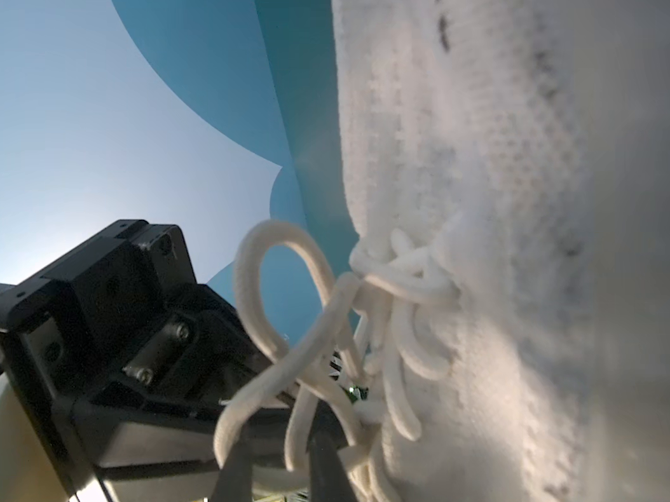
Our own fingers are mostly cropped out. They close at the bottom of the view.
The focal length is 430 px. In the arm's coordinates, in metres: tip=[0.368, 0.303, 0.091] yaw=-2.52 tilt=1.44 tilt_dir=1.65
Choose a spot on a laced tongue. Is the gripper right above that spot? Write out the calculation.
Laced tongue: at (389, 290)
Where the gripper would land: (271, 459)
Gap right in the image ≈ -0.026 m, ignoring height (the point only appears right of the landing spot because of the viewpoint)
Gap up in the image ≈ -0.001 m
Image right, in the arm's axes = (cos(yaw), sin(yaw)) = (cos(-2.52), sin(-2.52)) = (-0.813, -0.582)
Image up, in the arm's axes = (-sin(yaw), cos(yaw)) = (0.582, -0.813)
Move = gap right × image right + gap up × image up = -0.026 × (-0.813, -0.582) + (-0.001) × (0.582, -0.813) = (0.021, 0.016) m
Goal = tip + move = (0.368, 0.303) + (0.021, 0.016) = (0.389, 0.319) m
Distance to move = √(0.021² + 0.016²) = 0.026 m
Lined up (within 0.02 m)? 0.026 ≥ 0.02, so no
